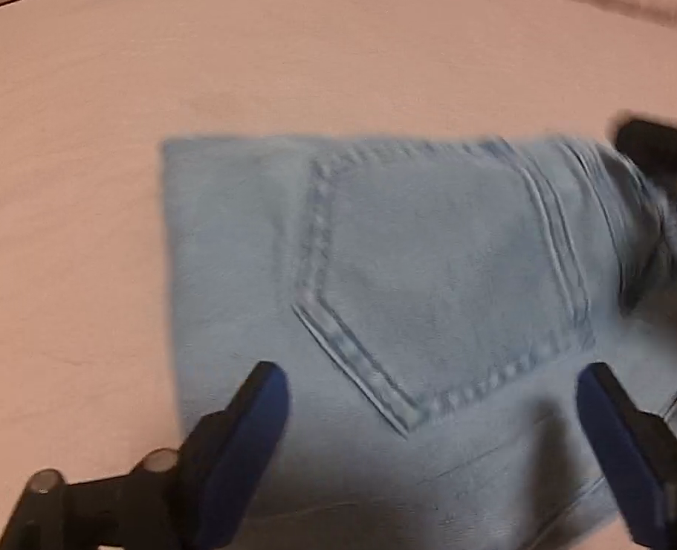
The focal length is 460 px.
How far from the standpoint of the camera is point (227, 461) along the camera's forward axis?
0.082 m

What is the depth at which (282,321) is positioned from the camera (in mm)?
146

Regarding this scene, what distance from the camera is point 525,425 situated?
138 mm

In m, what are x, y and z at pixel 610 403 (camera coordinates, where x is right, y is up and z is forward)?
(0.059, -0.030, 0.085)

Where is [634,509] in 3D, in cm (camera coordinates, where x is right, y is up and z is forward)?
(5.4, -4.7, 6.6)

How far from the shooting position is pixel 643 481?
64mm

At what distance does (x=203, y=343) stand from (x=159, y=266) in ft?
0.198

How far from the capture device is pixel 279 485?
0.408 ft

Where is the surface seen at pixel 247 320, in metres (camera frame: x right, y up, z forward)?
(-0.030, -0.015, 0.147)

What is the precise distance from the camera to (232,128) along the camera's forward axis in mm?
231

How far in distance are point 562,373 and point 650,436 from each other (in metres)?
0.077

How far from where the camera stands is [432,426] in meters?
0.136

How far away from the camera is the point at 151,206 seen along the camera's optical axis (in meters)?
0.206

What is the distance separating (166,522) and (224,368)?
0.080 m

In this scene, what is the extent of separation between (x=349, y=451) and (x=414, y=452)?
0.065 feet

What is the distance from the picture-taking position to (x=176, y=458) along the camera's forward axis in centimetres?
7.9
